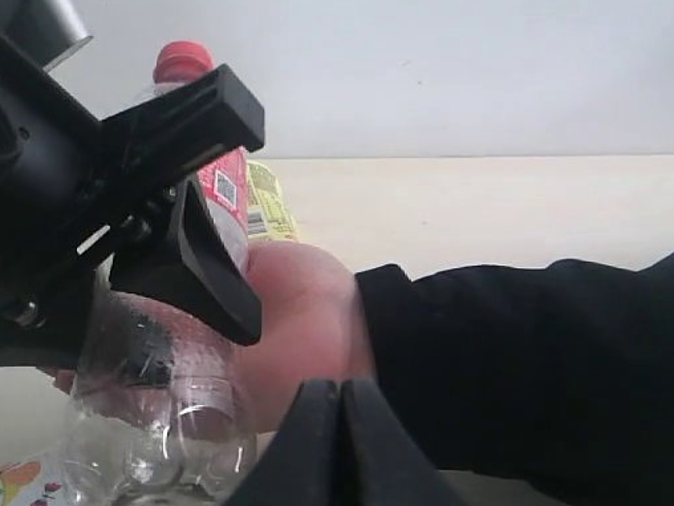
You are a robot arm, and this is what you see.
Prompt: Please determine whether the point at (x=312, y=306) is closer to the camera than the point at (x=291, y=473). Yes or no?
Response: no

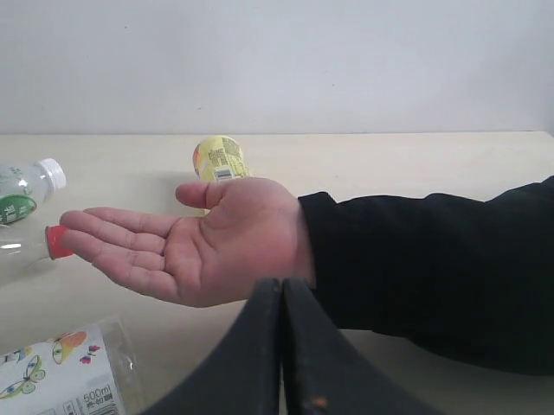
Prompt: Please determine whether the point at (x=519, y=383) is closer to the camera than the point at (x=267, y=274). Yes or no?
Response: no

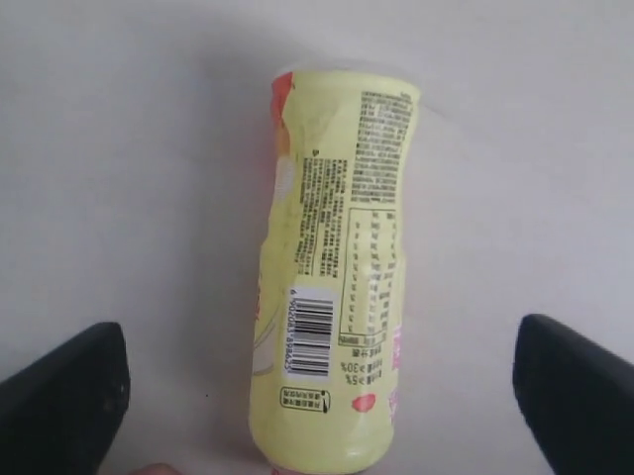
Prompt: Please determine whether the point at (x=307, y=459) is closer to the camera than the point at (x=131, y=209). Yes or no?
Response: yes

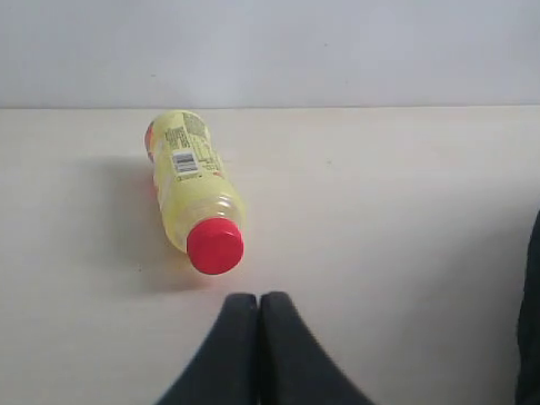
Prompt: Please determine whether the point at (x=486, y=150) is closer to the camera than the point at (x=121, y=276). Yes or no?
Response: no

